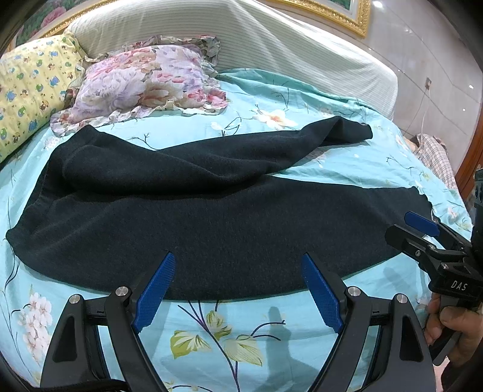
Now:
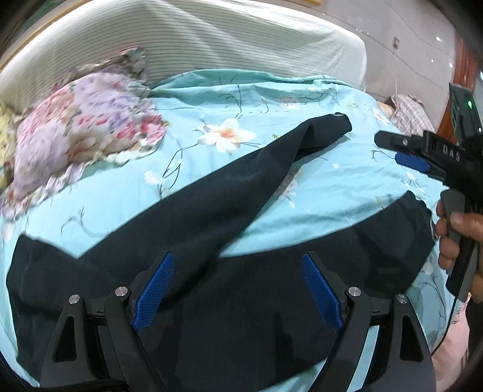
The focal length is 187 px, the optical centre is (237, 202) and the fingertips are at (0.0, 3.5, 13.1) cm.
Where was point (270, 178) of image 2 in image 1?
[309, 142]
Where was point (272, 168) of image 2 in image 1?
[311, 136]
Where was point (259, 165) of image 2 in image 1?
[301, 133]
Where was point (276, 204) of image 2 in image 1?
[309, 163]
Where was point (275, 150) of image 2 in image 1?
[313, 128]
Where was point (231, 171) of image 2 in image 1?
[279, 133]
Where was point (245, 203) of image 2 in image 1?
[289, 152]
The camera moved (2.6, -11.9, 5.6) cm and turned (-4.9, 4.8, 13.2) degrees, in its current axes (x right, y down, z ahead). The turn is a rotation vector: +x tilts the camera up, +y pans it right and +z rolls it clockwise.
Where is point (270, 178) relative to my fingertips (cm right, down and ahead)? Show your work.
Same point in image 1: (309, 142)
Lens distortion: too large to triangulate
Estimated depth ≈ 22.9 cm
Right of the camera = (x - centre x) × depth / focal length = (270 - 237) × 22.9 / 187 = 4.0 cm
Down from the camera = (y - centre y) × depth / focal length = (178 - 202) × 22.9 / 187 = -2.9 cm
From the fingertips = (right, down, depth) - fingertips = (4.0, -2.9, 22.9) - (0.0, 3.5, 13.1) = (4.0, -6.4, 9.8) cm
Between the fingers? no
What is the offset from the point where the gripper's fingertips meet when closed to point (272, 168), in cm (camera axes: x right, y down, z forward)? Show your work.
Same point in image 1: (311, 136)
Lens distortion: too large to triangulate
Estimated depth ≈ 23.4 cm
Right of the camera ≈ 4.5 cm
Down from the camera ≈ -4.4 cm
From the fingertips = (right, down, depth) - fingertips = (4.5, -4.4, 23.4) - (0.0, 3.5, 13.1) = (4.5, -7.9, 10.3) cm
Between the fingers? no
